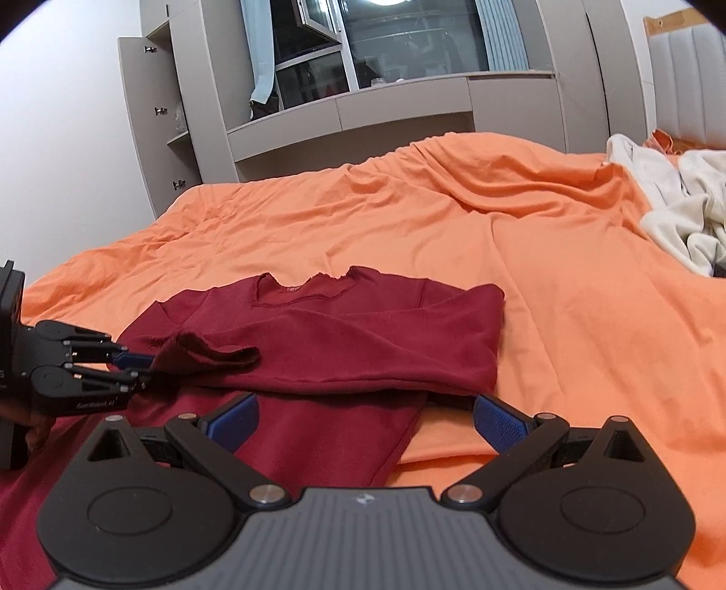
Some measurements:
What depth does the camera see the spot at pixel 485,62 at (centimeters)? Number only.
176.6
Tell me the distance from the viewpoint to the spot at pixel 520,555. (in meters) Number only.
0.039
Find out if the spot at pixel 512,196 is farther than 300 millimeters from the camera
yes
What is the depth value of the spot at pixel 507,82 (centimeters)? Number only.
121.8
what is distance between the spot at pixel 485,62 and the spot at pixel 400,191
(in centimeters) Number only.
197.0
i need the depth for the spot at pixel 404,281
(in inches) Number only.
15.7
